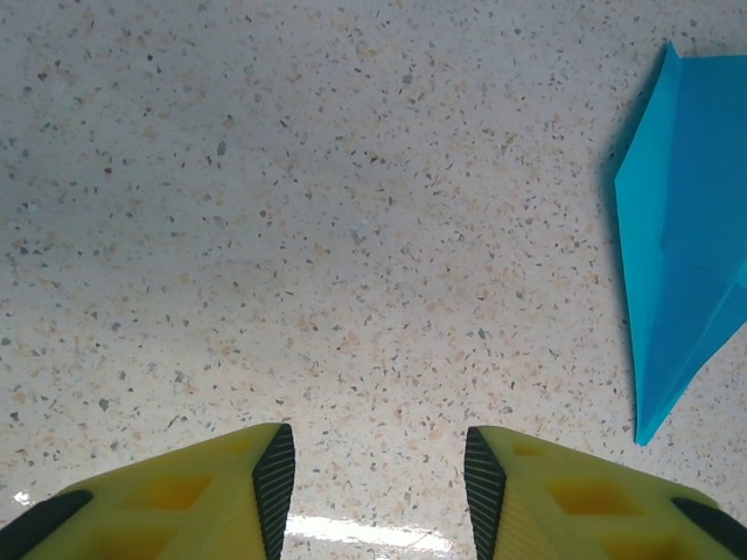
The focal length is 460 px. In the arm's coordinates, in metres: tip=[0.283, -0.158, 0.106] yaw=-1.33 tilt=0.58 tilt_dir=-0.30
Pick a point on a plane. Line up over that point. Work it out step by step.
Plane: at (683, 233)
Spot straight below the gripper: (305, 365)
Error right in the image: about 0.195 m
Error up in the image: about 0.061 m
Image right, in the arm's axes = (cos(yaw), sin(yaw)) = (cos(-1.33), sin(-1.33)) = (0.238, -0.971)
Image up, in the arm's axes = (-sin(yaw), cos(yaw)) = (0.971, 0.238)
Move = error right * image right + error up * image up = 0.195 * (0.238, -0.971) + 0.061 * (0.971, 0.238) = (0.106, -0.175) m
Target = tip + move = (0.283, -0.158) + (0.106, -0.175) = (0.389, -0.333) m
Distance to move = sqrt(0.106^2 + (-0.175)^2) = 0.205 m
Lined up before moving (within 0.02 m)? 0.205 >= 0.02, so no
